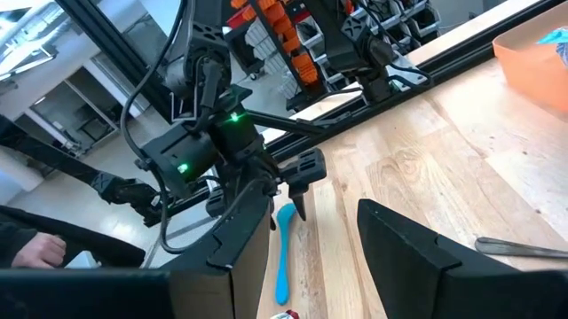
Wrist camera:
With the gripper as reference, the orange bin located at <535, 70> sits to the right.
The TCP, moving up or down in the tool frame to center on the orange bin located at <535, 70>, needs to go thirty-eight millimetres up.
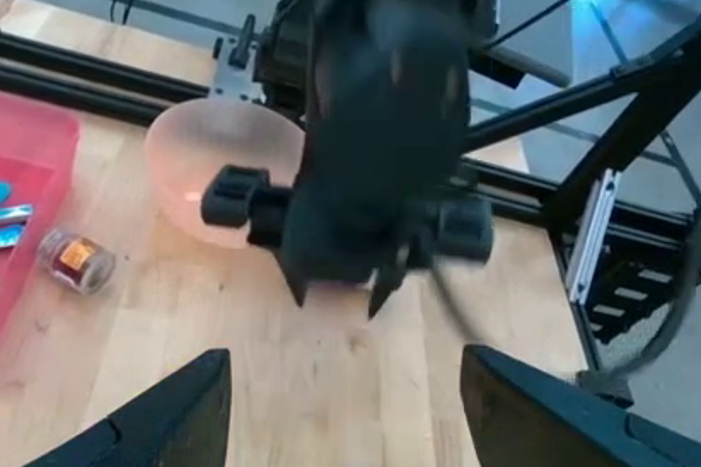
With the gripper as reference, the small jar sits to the left.
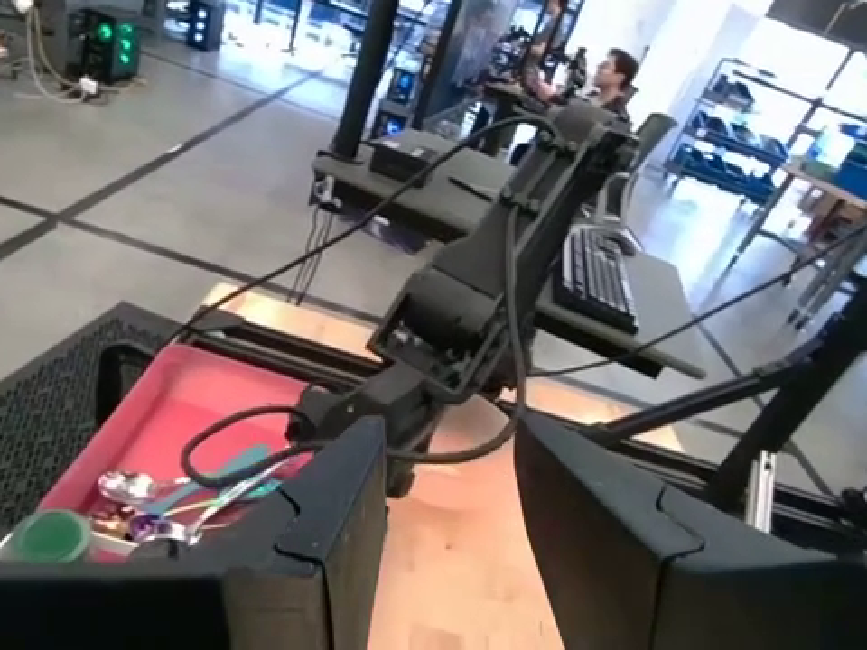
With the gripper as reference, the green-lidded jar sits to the left.
